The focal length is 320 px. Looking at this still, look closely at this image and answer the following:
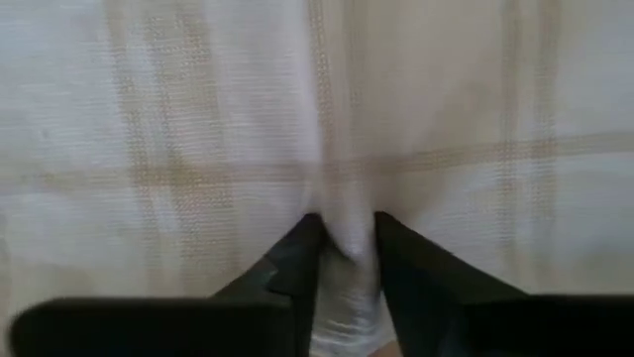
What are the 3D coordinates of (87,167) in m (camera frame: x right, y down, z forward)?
(-0.070, -0.004, 0.098)

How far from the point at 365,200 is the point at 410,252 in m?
0.027

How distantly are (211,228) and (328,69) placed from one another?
6.1 cm

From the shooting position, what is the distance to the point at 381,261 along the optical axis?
3.66 inches

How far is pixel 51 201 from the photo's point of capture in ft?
0.326

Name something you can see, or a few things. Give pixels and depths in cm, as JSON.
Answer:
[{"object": "towel", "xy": [346, 247], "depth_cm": 10.0}]

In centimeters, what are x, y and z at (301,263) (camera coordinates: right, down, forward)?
(-0.3, 1.8, 7.0)

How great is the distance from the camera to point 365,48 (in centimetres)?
9.4

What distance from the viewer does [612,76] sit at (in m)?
0.093

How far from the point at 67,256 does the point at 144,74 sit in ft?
0.209

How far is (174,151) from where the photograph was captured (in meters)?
0.098

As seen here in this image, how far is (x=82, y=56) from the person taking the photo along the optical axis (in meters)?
0.091

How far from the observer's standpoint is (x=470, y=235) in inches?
4.03

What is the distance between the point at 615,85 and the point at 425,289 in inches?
3.42

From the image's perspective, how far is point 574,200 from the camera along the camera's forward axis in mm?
99
